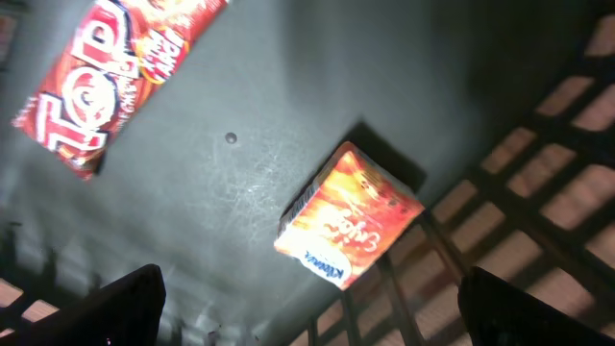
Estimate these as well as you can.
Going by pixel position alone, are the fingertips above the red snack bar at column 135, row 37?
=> No.
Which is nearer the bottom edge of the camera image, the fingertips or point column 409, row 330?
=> Point column 409, row 330 is nearer the bottom of the camera image than the fingertips.
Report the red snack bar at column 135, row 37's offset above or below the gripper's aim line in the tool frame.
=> The TCP, moving up or down in the end effector's frame to center on the red snack bar at column 135, row 37, needs to go 6.6cm up.
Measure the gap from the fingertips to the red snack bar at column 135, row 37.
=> Right now, the red snack bar at column 135, row 37 is 13.9cm from the gripper tips.
